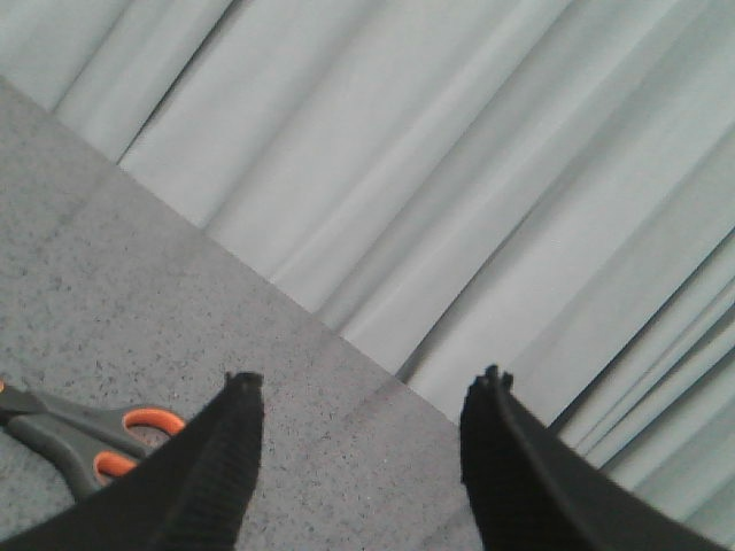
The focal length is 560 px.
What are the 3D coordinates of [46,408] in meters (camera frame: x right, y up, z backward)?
(-0.152, -0.073, -0.269)

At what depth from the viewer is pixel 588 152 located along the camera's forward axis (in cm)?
66.9

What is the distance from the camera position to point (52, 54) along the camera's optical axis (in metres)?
0.52

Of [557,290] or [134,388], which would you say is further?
[557,290]

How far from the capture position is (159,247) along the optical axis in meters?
0.50

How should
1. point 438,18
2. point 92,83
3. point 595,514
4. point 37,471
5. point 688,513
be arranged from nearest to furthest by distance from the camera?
point 595,514
point 37,471
point 92,83
point 438,18
point 688,513

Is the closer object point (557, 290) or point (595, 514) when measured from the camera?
point (595, 514)

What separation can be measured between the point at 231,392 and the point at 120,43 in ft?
1.72

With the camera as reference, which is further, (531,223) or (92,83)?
(531,223)

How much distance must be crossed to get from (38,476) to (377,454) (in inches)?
12.09

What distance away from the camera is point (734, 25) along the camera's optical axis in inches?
24.65

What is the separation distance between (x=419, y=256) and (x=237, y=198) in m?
0.21

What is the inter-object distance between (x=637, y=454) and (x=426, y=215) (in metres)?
0.48

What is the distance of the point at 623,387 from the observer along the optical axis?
0.76 meters

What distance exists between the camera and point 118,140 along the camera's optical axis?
0.56 meters

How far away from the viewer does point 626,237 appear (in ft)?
2.21

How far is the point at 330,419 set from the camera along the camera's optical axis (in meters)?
0.49

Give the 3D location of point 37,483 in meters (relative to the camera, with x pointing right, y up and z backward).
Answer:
(-0.143, -0.100, -0.247)

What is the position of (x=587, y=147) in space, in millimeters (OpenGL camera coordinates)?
(256, 123, -666)

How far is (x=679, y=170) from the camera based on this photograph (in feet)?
2.18

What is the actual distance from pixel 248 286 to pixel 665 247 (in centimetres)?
51.9

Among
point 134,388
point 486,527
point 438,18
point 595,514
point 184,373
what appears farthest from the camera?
point 438,18

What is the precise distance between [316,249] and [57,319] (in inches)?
12.42
